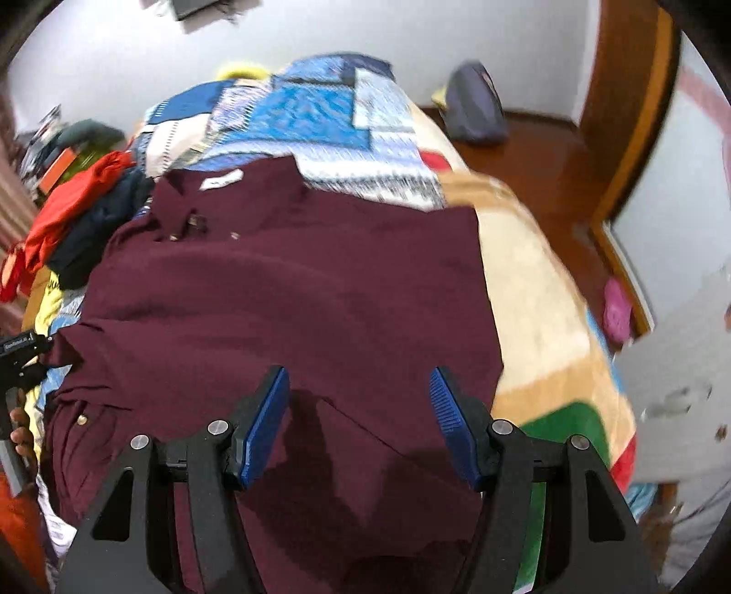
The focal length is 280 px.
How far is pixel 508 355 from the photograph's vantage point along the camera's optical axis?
19.1 centimetres

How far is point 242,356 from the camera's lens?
0.543ft

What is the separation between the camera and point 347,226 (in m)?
0.268

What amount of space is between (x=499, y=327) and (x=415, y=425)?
0.353ft

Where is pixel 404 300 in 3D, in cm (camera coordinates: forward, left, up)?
(20.4, -3.4, 0.2)

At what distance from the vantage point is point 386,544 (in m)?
0.102

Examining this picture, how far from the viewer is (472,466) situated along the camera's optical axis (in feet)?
0.208

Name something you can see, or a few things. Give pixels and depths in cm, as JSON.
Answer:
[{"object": "patchwork blanket", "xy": [319, 105], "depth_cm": 47.1}, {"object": "grey bag", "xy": [475, 109], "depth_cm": 103.9}, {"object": "large maroon buttoned shirt", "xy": [283, 292], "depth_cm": 18.9}]

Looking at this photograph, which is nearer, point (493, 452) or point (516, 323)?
point (493, 452)

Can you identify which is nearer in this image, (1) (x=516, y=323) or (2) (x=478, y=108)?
(1) (x=516, y=323)

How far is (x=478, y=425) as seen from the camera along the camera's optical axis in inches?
2.95

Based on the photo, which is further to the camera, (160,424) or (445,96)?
(445,96)

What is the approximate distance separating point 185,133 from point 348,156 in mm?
493

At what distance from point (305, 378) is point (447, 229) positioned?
17.9 centimetres

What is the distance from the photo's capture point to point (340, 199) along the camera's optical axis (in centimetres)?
29.6

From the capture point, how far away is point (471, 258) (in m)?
0.222

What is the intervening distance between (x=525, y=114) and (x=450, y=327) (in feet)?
6.208

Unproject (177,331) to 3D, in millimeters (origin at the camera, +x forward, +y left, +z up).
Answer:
(174, 132, -21)
